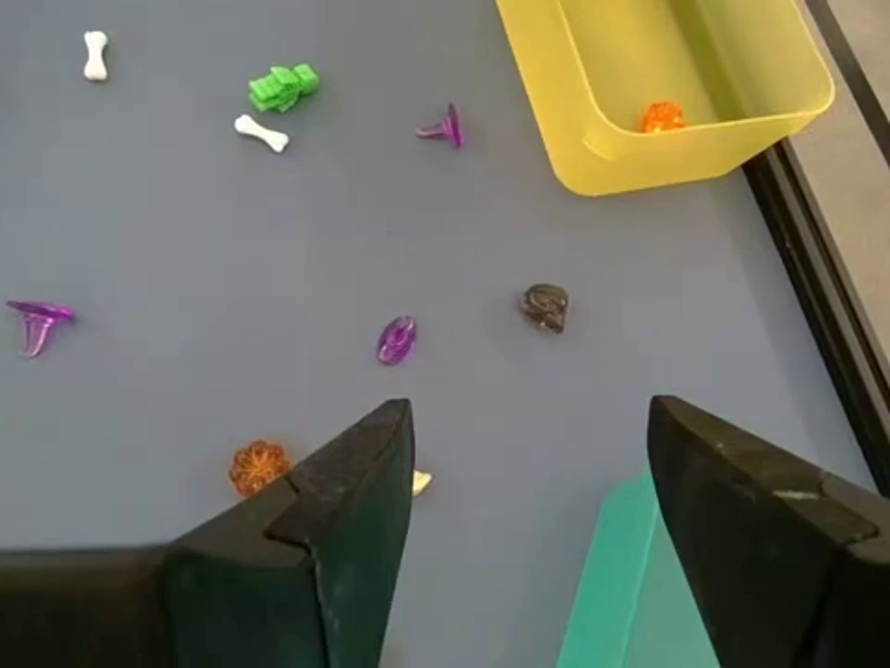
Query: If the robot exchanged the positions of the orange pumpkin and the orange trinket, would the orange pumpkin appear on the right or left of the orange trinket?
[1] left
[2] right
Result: 2
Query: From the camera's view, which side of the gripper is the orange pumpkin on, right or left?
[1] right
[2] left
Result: 2
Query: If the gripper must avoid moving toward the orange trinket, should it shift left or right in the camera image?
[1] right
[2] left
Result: 2
